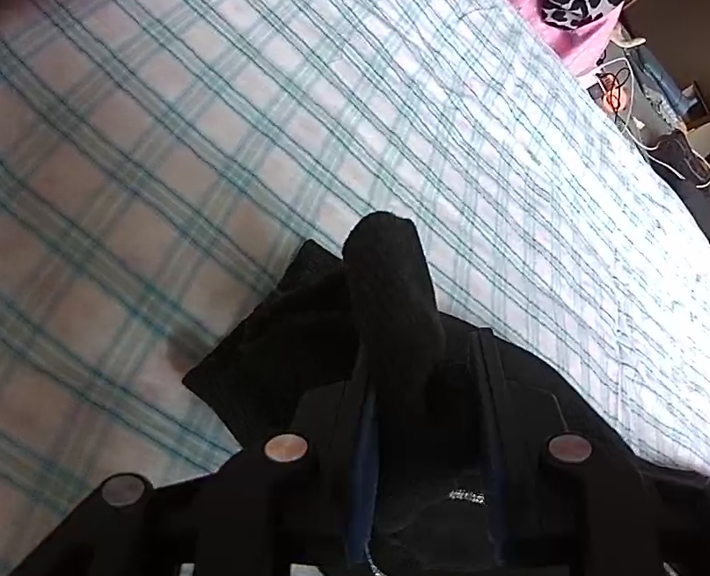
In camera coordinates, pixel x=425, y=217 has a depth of 30.5 centimeters.
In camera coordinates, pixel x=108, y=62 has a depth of 19.1 centimeters.
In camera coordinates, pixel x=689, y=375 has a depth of 52.8 centimeters.
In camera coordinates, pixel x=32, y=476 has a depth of 12.9 centimeters.
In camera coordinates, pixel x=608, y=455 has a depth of 7.4 centimeters.
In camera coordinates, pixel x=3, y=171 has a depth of 15.0 centimeters.
